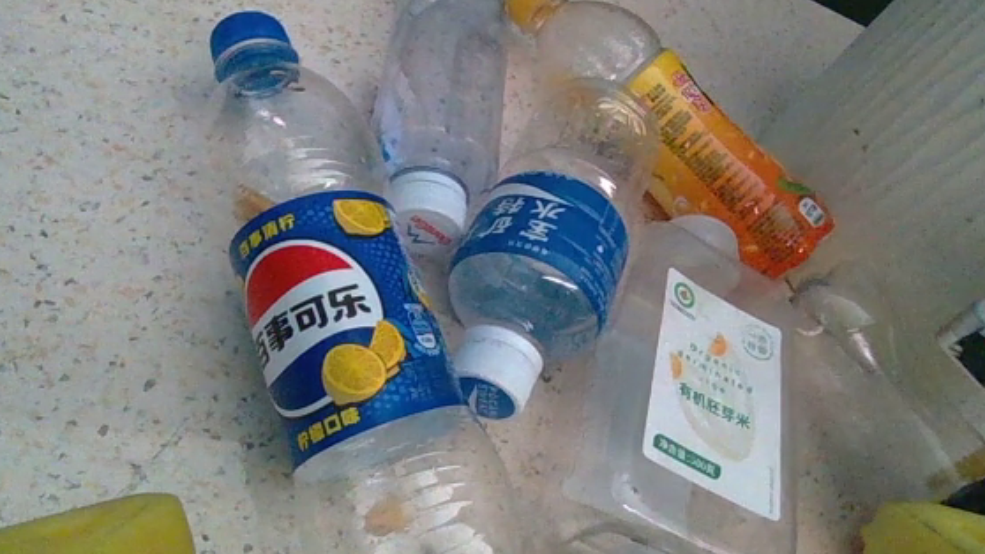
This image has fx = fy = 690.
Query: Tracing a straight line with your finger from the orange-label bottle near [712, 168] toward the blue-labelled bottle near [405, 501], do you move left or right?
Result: left
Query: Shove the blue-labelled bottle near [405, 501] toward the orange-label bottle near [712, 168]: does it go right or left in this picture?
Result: right
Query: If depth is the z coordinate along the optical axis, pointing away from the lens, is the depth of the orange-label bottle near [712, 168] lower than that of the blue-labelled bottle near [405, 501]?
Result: no
